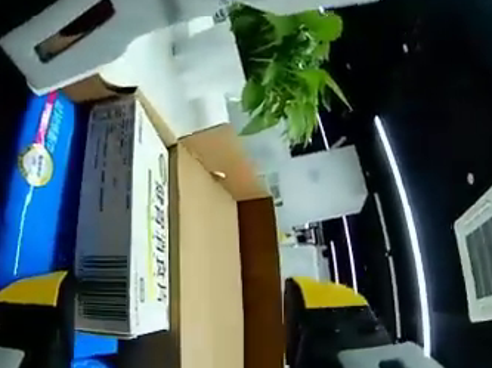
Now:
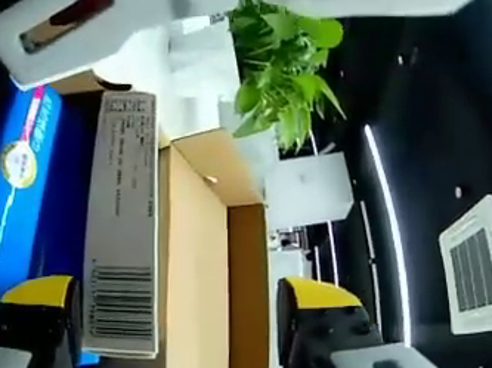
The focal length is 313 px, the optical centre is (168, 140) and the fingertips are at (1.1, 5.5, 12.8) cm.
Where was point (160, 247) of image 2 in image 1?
[166, 241]
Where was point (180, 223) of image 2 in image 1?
[190, 218]
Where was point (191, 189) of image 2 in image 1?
[200, 185]
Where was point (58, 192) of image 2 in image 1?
[72, 189]
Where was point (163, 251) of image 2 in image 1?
[174, 246]
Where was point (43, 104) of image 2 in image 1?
[55, 109]
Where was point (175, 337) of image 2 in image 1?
[188, 331]
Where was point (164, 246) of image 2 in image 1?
[175, 240]
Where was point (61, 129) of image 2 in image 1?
[74, 130]
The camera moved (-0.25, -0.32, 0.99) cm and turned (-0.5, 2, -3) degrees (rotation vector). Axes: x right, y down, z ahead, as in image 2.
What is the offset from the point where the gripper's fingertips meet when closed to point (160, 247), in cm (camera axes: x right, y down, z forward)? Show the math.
In image 1: (166, 241)
Lens distortion: too large to triangulate
Depth: about 17.1 cm
Right of the camera: about -0.5 cm
Down from the camera: about 6.1 cm
From the fingertips = (right, down, depth) - fingertips = (-0.5, 6.1, 17.1) - (1.1, 5.5, 12.8) = (-1.6, 0.6, 4.3) cm
Would closing now pinch that exact spot? no
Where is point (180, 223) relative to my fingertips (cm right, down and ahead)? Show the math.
In image 1: (190, 218)
Lens distortion: small
Corrected for the turn = (190, 218) rotated by (0.5, -2, 3) degrees = (175, 216)
Shift in y = 216 - 223 = -7 px, too small to triangulate
Depth: about 19.6 cm
Right of the camera: about 0.8 cm
Down from the camera: about 5.4 cm
From the fingertips = (right, down, depth) - fingertips = (0.8, 5.4, 19.6) - (1.1, 5.5, 12.8) = (-0.3, -0.1, 6.8) cm
Would closing now pinch that exact spot? no
